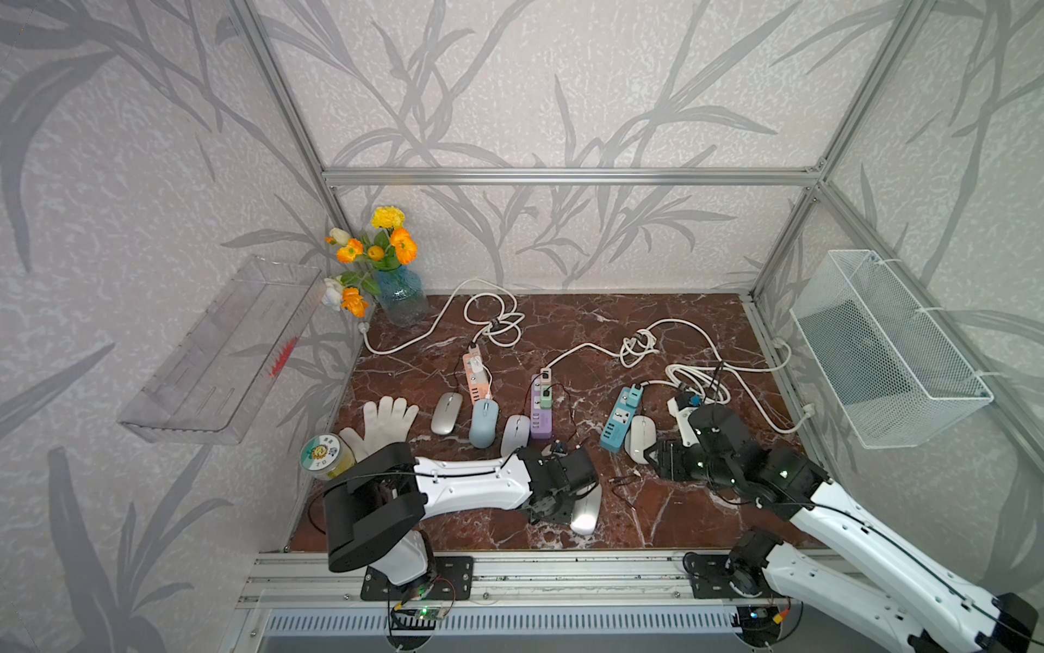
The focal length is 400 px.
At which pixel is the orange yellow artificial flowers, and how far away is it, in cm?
(390, 246), 80.8 cm
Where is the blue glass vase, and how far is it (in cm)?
(402, 297), 107.6 cm
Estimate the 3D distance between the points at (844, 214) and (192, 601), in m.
1.420
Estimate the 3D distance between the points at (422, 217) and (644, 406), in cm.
75.8
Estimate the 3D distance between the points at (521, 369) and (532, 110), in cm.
61.5
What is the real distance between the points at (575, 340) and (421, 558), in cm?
65.6
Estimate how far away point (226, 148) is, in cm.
70.6
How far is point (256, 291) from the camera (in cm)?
78.3
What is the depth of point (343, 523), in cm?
44.0
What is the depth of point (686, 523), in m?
0.819
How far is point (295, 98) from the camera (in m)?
0.834
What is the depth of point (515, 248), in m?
1.158
